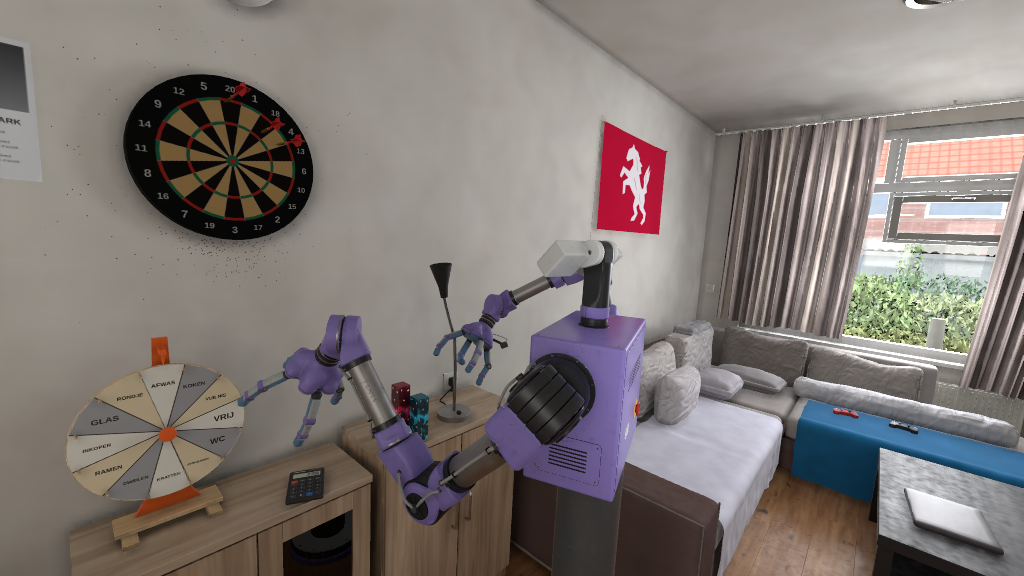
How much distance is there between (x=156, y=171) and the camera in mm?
1054

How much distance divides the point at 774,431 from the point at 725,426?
0.32 m

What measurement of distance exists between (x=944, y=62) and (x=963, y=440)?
238.3 centimetres

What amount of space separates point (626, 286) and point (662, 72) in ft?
5.03

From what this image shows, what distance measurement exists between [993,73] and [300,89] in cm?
401.0

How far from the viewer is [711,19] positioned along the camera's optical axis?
2148mm

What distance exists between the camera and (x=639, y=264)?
3320mm

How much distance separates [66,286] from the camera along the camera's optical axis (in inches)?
38.90

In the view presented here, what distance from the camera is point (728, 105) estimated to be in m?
3.44

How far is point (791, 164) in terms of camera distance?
12.294ft

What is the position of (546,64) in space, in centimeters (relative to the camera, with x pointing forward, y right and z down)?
(217.9, 18.3, -118.7)

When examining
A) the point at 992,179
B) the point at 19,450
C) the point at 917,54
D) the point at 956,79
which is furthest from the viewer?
the point at 992,179

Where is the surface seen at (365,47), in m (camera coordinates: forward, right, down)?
(1.452, -0.519, -0.852)

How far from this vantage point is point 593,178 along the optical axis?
265.6cm

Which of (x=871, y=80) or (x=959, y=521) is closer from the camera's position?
(x=959, y=521)

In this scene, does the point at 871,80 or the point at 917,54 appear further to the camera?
the point at 871,80

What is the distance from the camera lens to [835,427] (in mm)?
2751

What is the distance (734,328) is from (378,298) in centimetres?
347.1

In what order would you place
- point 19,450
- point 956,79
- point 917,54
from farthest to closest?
point 956,79
point 917,54
point 19,450

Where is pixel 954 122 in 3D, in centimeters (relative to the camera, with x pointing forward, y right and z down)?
(317.1, 342.2, -128.0)

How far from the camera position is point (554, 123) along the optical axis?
229.0 cm

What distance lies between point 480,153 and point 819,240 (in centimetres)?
340.6

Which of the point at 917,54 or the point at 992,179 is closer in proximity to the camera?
the point at 917,54
